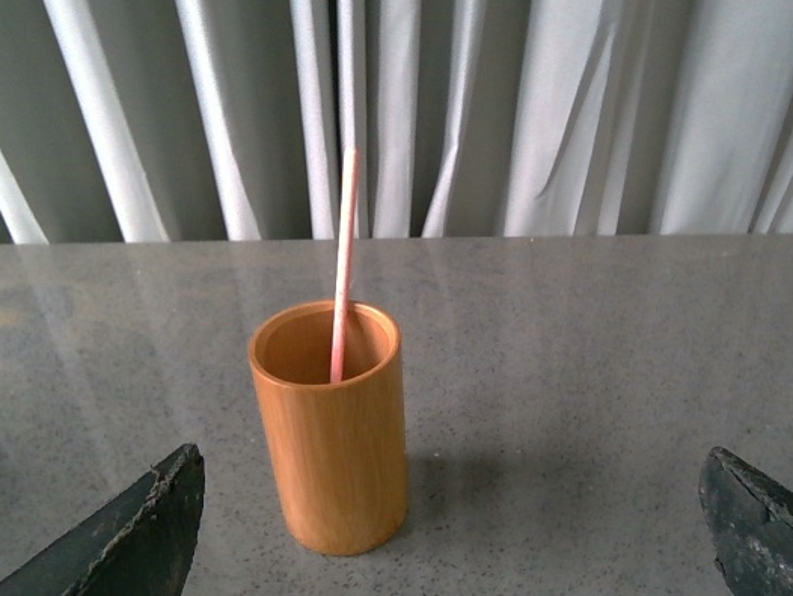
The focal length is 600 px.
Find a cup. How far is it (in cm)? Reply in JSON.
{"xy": [333, 435], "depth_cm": 30.2}
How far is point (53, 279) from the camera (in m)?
0.649
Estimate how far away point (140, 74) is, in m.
0.631
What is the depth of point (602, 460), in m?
0.417
